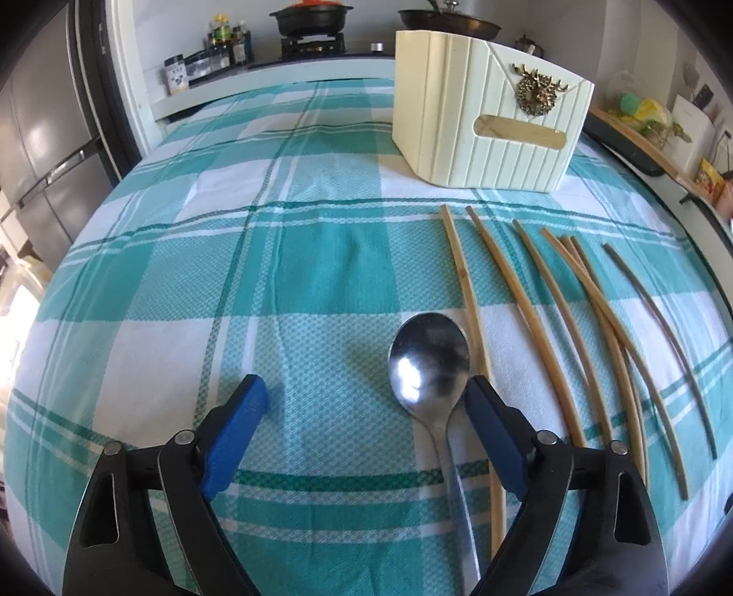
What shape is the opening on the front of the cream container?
A long slot with rounded ends.
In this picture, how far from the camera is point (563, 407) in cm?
10.3 centimeters from the camera.
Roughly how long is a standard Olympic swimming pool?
About 50 metres.
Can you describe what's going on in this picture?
A gripper with blue-padded fingers is over a table with a teal and white checked cloth, where a spoon, several thin wooden sticks and a cream container sit, with a kitchen behind.
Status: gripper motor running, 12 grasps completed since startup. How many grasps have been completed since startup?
12 grasps.
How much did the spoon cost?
I can't tell the spoon's price from a photo.
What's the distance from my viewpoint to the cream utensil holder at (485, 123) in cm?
About 16.0 centimeters from the camera.
